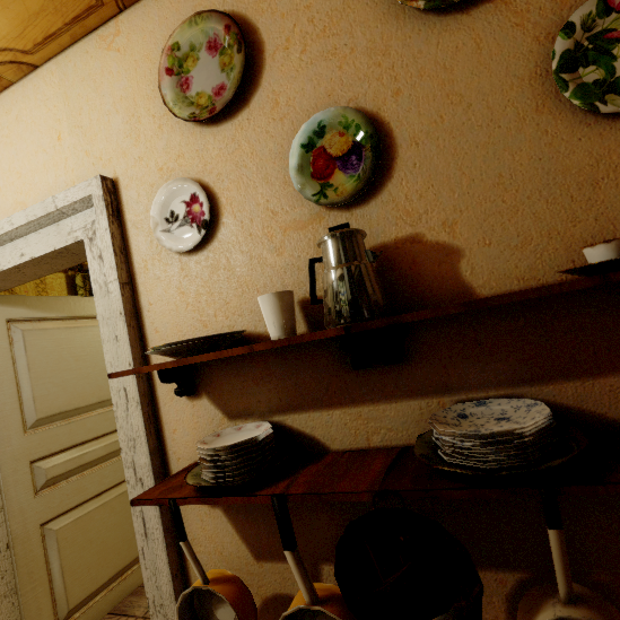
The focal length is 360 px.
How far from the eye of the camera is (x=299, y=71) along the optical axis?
3.91 feet

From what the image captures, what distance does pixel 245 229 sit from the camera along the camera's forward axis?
1.28 meters

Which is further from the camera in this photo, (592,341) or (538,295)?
(592,341)

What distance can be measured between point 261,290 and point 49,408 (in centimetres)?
192

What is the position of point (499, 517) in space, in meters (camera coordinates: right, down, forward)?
(0.53, 0.58, 0.98)

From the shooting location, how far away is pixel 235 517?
131 cm

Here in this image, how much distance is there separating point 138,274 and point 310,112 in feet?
2.93

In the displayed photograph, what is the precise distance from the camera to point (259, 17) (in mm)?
1244

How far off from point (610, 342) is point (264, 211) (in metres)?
1.07

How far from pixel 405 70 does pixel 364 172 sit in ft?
1.02

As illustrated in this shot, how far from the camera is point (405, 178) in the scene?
107 cm

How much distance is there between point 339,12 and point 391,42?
8.1 inches

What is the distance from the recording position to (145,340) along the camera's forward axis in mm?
1459

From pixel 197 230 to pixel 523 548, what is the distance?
1.42 meters

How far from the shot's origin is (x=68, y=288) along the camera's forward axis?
3.50m

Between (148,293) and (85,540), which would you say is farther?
(85,540)

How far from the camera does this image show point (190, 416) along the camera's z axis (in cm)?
138

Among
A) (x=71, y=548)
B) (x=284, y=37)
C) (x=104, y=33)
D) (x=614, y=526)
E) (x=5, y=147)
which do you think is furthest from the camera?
(x=71, y=548)

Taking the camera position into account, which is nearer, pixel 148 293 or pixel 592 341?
pixel 592 341

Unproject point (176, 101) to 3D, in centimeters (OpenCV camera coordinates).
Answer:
(-48, -75, 134)

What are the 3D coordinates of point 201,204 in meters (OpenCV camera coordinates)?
(-0.39, -0.38, 1.32)

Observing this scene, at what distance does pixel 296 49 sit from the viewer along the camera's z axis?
3.92ft

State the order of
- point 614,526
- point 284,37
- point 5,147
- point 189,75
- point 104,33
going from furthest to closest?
1. point 5,147
2. point 104,33
3. point 189,75
4. point 284,37
5. point 614,526
